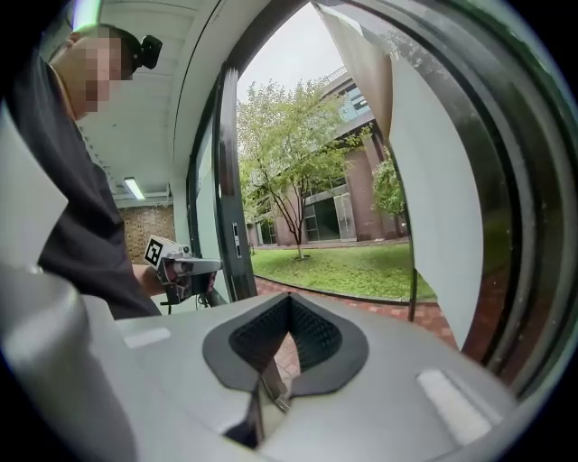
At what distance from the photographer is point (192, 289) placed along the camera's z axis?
0.896ft
